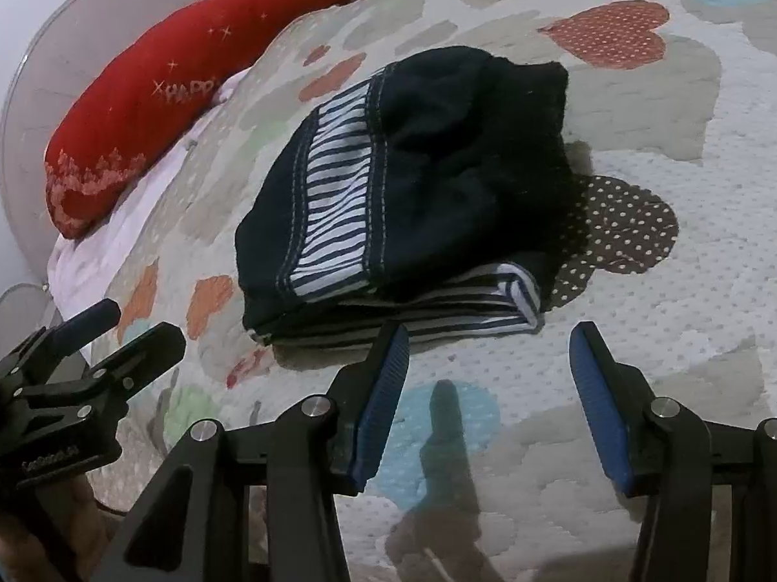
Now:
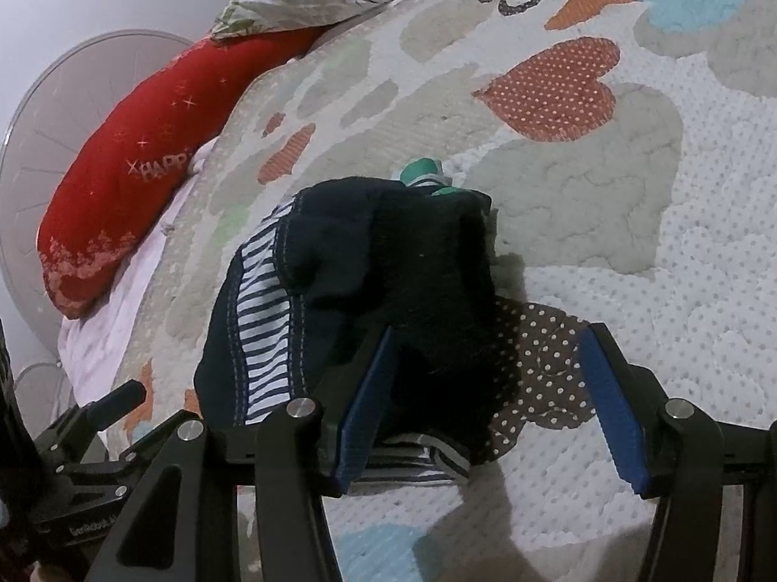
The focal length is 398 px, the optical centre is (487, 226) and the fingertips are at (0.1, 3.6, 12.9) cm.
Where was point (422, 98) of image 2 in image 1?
[482, 33]
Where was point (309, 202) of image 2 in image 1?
[402, 67]
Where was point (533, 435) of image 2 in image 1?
[602, 280]
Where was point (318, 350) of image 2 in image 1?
[397, 187]
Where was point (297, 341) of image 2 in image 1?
[378, 177]
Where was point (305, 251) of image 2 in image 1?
[401, 97]
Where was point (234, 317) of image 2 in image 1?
[303, 163]
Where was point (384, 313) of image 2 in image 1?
[474, 149]
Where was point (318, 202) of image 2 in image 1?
[412, 66]
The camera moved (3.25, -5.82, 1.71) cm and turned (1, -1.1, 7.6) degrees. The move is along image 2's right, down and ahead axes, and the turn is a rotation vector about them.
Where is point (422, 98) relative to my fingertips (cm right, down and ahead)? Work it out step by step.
Match in image 1: (482, 33)
Lens distortion: too large to triangulate
Estimated depth ~ 29.9 cm
Right of the camera ~ -5.1 cm
Down from the camera ~ -10.1 cm
Offset = (right, down, depth) - fingertips = (-5.1, -10.1, 29.9) - (0.1, 3.6, 12.9) = (-5.2, -13.7, 17.0) cm
Between the fingers? no
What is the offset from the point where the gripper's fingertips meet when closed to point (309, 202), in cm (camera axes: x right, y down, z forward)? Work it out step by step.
Match in image 1: (402, 67)
Lens distortion: too large to triangulate
Estimated depth ~ 16.0 cm
Right of the camera ~ -7.7 cm
Down from the camera ~ -1.0 cm
Offset = (right, down, depth) - fingertips = (-7.7, -1.0, 16.0) - (0.1, 3.6, 12.9) = (-7.8, -4.6, 3.1) cm
Between the fingers? no
